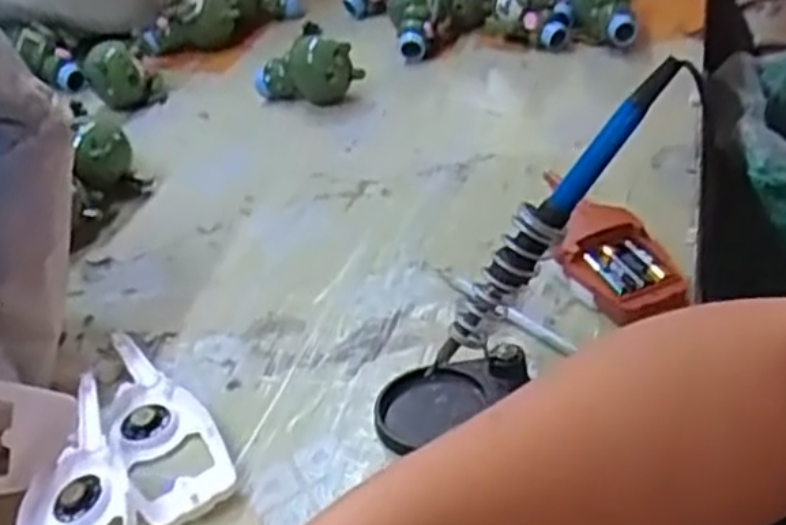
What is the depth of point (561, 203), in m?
0.464
